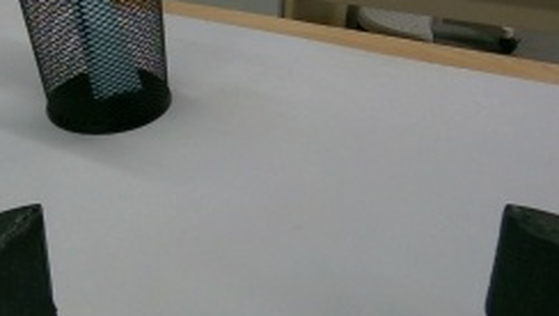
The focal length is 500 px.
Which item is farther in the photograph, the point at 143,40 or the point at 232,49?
the point at 232,49

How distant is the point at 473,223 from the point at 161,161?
16.4 cm

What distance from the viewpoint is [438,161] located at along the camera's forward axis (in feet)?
0.94

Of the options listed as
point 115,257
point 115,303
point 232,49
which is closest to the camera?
point 115,303

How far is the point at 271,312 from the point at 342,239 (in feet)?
0.18

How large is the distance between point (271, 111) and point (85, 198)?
13.5 centimetres

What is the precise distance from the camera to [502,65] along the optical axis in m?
0.45

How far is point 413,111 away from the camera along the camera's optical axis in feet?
1.10

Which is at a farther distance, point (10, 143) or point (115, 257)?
point (10, 143)

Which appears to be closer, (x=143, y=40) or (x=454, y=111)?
(x=143, y=40)

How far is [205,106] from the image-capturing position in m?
0.33

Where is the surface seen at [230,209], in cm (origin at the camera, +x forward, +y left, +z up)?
(24.6, 2.5, -2.6)

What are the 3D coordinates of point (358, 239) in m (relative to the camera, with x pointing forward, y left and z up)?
(0.232, -0.036, -0.038)

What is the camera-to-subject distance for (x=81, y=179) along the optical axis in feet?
0.85

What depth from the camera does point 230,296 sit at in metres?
0.20

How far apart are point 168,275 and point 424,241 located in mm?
117

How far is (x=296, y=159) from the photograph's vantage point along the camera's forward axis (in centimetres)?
28.4

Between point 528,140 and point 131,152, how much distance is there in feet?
0.76

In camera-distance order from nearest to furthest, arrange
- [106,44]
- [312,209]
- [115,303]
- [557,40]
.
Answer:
[115,303], [312,209], [106,44], [557,40]

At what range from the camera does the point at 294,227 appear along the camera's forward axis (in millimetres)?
236

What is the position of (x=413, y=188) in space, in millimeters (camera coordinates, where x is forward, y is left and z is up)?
(265, -68, -16)

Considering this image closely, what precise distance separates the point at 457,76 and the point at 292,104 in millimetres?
127

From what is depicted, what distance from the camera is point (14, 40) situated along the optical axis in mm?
421
